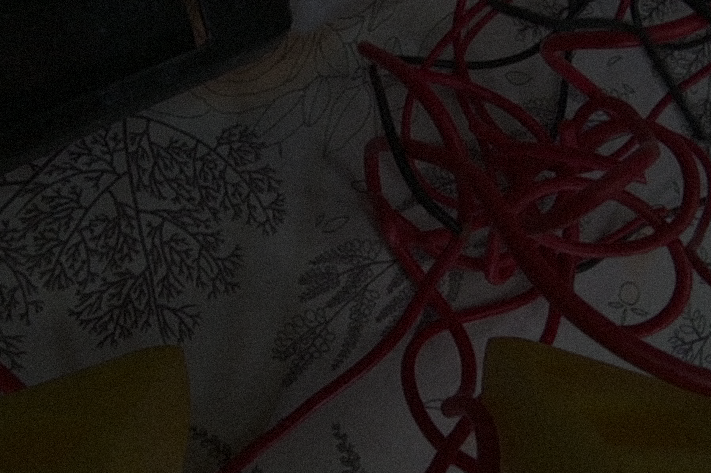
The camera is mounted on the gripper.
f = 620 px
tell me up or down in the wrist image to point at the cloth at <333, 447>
Down.
